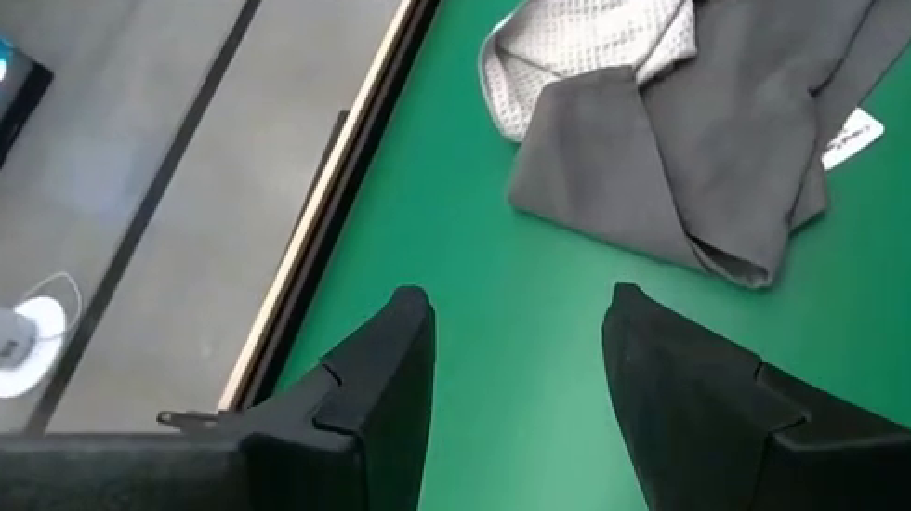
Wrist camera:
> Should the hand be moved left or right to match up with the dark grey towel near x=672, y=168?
right
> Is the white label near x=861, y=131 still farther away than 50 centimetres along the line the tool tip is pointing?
no
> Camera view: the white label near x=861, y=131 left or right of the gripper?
right
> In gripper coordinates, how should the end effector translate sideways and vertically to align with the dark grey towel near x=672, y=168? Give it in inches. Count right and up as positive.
[5.4, -2.4]
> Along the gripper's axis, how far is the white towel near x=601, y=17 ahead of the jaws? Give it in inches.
15.3
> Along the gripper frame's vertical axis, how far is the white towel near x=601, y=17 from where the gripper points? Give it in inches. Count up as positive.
1.5
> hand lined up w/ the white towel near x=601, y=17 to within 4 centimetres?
no
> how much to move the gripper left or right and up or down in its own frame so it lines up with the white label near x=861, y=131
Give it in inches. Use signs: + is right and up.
[10.3, -1.3]
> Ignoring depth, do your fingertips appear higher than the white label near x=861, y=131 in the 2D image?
no
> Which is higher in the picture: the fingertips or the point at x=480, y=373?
the fingertips
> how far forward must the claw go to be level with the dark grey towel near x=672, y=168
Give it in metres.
0.312
